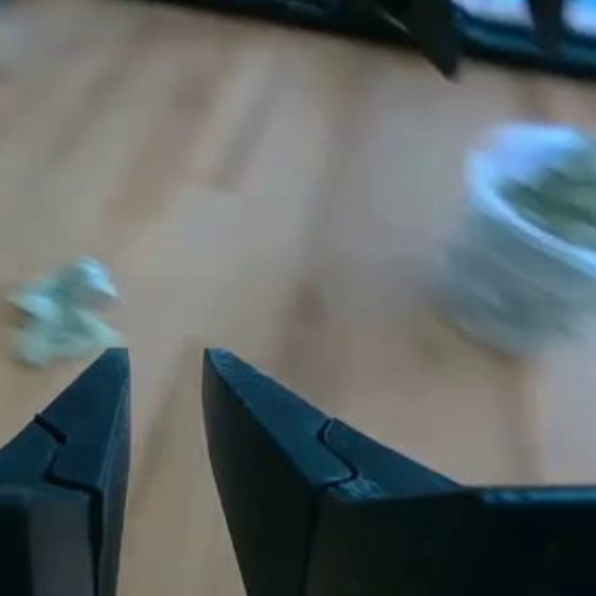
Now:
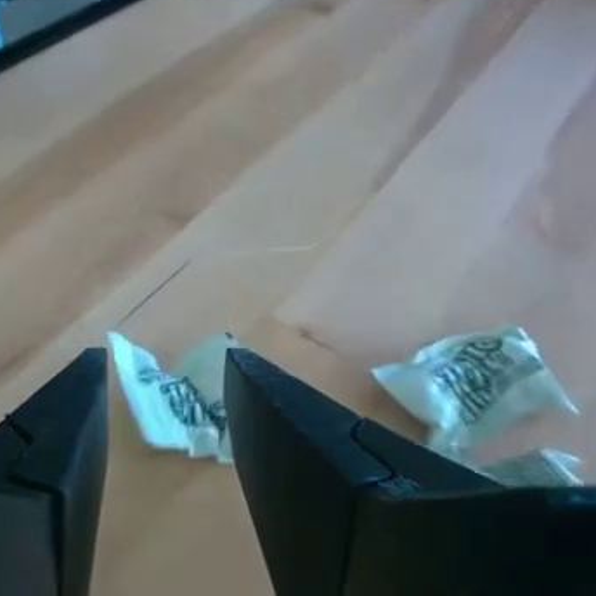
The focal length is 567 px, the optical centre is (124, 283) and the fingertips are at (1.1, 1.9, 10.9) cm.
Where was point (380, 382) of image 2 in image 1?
[11, 300]
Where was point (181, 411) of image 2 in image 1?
out of view
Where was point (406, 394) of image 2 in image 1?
[26, 304]
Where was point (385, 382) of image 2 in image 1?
[15, 299]
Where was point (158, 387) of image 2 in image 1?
out of view
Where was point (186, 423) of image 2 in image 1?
out of view
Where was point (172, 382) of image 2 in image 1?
out of view
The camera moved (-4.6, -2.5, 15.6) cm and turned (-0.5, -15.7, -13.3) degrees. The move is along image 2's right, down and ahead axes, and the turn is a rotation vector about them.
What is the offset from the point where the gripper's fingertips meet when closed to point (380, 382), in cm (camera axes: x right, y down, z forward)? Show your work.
In image 1: (11, 300)
Lens distortion: small
With the camera's turn undone = (11, 300) rotated by (0.5, 15.7, 13.3) degrees = (166, 287)
Parallax in x = 166 − 380 = -214 px
Pixels from centre = 166 − 124 = 42 px
Depth = (focal length × move right − pixels from centre × move ahead) / parallax = (567 × (-4.6) − 42 × 15.6) / (-214) = (-2608.2 − 655.2) / (-214) = -3263.4 / (-214) = 15.2 cm
Right of the camera = (x − centre x) × depth / focal length = (380 − 124) × 15.2 / 567 = 6.9 cm
Down from the camera = (y − centre y) × depth / focal length = (382 − 283) × 15.2 / 567 = 2.7 cm
From the fingertips = (right, down, depth) − fingertips = (6.9, 2.7, 15.2) − (1.1, 1.9, 10.9) = (5.8, 0.8, 4.3) cm
Would the fingertips close on that exact spot? no
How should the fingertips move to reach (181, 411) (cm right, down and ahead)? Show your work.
In image 1: out of view, so can't triangulate
Depth by eye ≈ 14.5 cm
Right of the camera = (x − centre x) × depth / focal length = (181 − 124) × 14.5 / 567 = 1.5 cm
Down from the camera = (y − centre y) × depth / focal length = (411 − 283) × 14.5 / 567 = 3.3 cm
From the fingertips = (right, down, depth) − fingertips = (1.5, 3.3, 14.5) − (1.1, 1.9, 10.9) = (0.4, 1.4, 3.6) cm
Would the fingertips close on that exact spot? no
